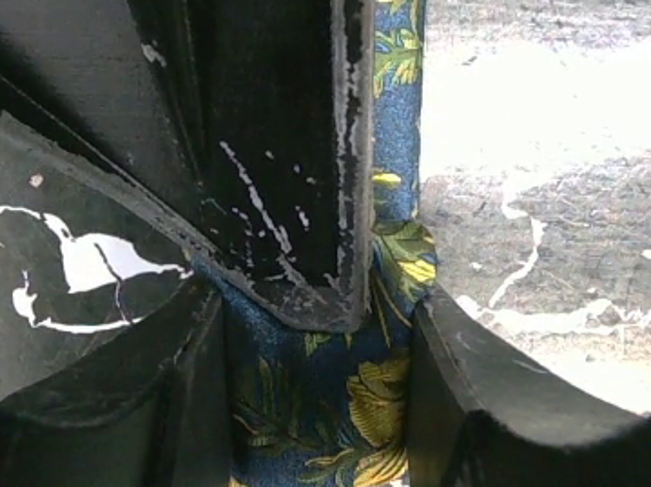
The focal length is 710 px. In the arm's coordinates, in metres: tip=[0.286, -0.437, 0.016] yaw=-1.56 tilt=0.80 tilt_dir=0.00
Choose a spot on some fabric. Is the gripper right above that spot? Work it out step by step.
Fabric: pixel (318, 399)
Going straight down, the gripper lands at: (325, 275)
Error right in the picture ≈ -0.001 m
Error up in the picture ≈ -0.016 m
Picture right, in the arm's axes = (cos(yaw), sin(yaw)) = (cos(-1.56), sin(-1.56)) = (0.011, -1.000)
Picture up, in the arm's axes = (-sin(yaw), cos(yaw)) = (1.000, 0.011)
Move = error right × picture right + error up × picture up = -0.001 × (0.011, -1.000) + (-0.016) × (1.000, 0.011) = (-0.016, 0.001) m
Goal = tip + move = (0.286, -0.437) + (-0.016, 0.001) = (0.270, -0.436) m
Length of the move = √((-0.016)² + 0.001²) = 0.016 m
Lined up (within 0.02 m)? 0.016 < 0.02, so yes
